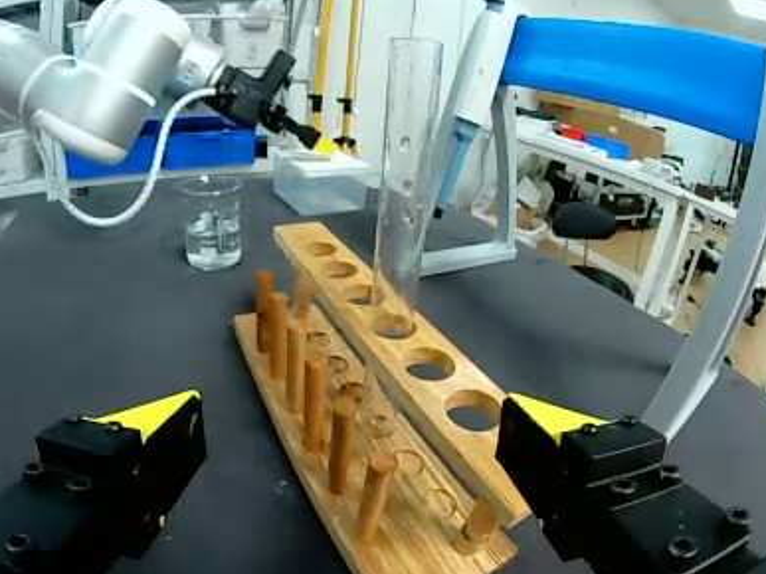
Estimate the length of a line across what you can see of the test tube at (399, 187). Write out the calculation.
Actual size ~ 2.1 cm
Endpoints: (381, 186), (432, 190)
Size in pixels = sqrt((432 - 381)**2 + (190 - 186)**2) = 51 px
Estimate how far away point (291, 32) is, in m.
1.96
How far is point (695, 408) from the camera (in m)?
0.24
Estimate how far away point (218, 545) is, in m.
0.15
